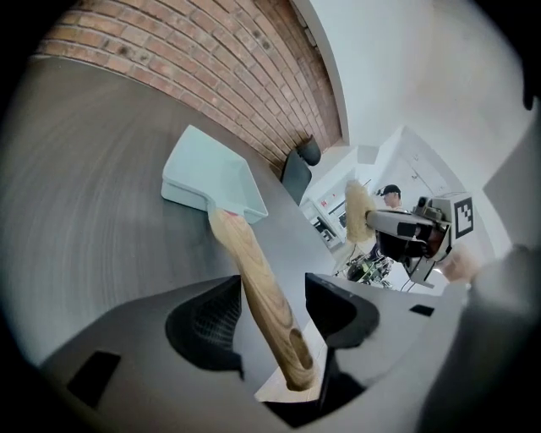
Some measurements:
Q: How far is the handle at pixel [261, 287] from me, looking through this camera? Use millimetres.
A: approximately 73 mm
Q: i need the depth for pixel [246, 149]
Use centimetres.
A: approximately 60.7 cm
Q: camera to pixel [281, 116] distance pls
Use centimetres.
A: approximately 66.7 cm
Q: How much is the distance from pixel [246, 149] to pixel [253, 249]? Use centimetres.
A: approximately 63.8 cm
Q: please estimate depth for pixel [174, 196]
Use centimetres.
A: approximately 12.0 cm
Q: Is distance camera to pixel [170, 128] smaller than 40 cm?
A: yes
